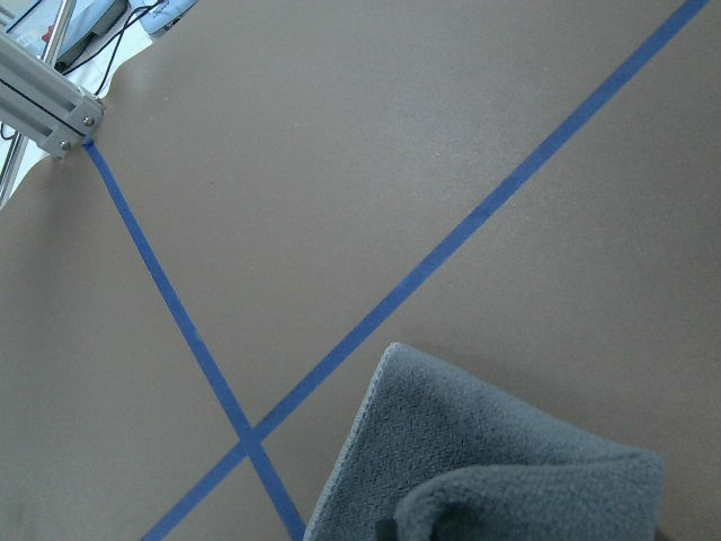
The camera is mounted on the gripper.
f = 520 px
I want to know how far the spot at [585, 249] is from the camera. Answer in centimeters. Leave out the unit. 25.2
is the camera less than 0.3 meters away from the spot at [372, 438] Yes.
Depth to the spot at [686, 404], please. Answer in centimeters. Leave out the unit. 20.9
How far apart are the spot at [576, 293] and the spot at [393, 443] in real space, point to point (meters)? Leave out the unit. 0.110
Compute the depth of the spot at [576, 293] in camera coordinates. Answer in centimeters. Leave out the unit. 24.6
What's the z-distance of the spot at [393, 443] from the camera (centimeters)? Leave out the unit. 23.2
